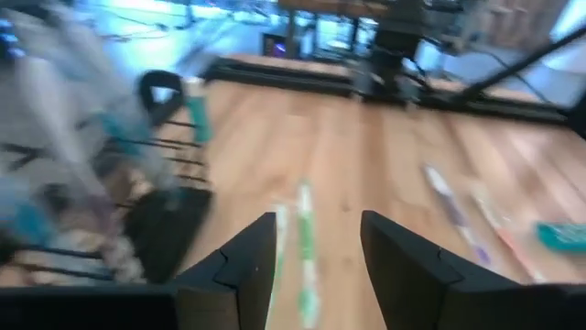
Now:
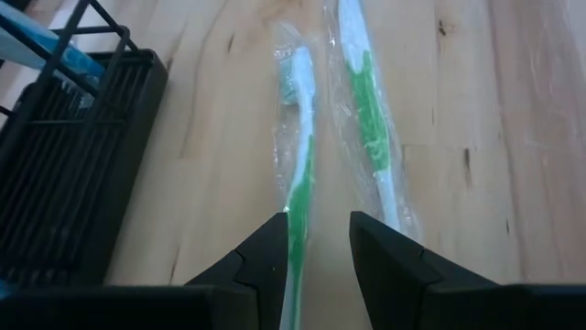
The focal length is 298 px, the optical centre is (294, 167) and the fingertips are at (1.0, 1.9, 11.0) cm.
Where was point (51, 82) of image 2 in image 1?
[154, 193]
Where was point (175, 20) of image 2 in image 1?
[221, 175]
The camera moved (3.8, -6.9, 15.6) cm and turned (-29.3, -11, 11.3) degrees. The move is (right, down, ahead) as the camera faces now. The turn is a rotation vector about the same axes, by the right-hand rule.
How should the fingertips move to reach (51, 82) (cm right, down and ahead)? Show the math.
Match in image 1: (154, 193)
Lens distortion: small
Corrected for the turn = (154, 193) rotated by (29.3, 11, -11.3) degrees = (205, 60)
Disparity in x = 205 - 51 = 154 px
Pixels from centre = 205 - 294 = -89 px
Depth = (focal length * move right - pixels from centre * move ahead) / disparity = (298 * 3.8 - (-89) * 15.6) / 154 = (1132.4 - (-1388.4)) / 154 = 2520.8 / 154 = 16.4 cm
Right of the camera: about -13.6 cm
Down from the camera: about -4.8 cm
From the fingertips = (right, down, depth) - fingertips = (-13.6, -4.8, 16.4) - (1.0, 1.9, 11.0) = (-14.6, -6.7, 5.4) cm
Would closing now pinch that exact spot? no
